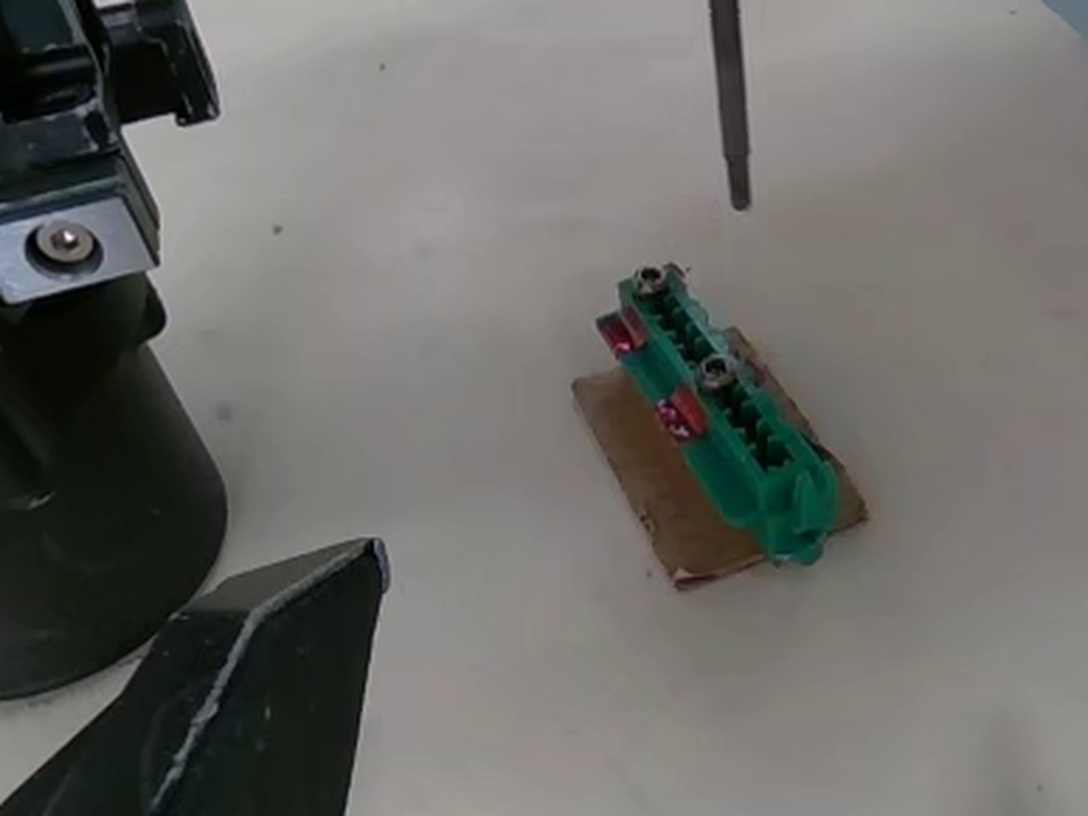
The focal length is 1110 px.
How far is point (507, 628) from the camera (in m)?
0.140
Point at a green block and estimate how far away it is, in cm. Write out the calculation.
Location: (763, 468)
Endpoints: (683, 448), (761, 387)
Apparent size = √((761 - 683)² + (448 - 387)²) = 99 px
Physical size ≈ 1.3 cm
Depth = focal length · physical size / apparent size = 1110 · 1.3 / 99 = 14.6 cm
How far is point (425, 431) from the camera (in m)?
0.163
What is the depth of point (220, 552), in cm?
15.1
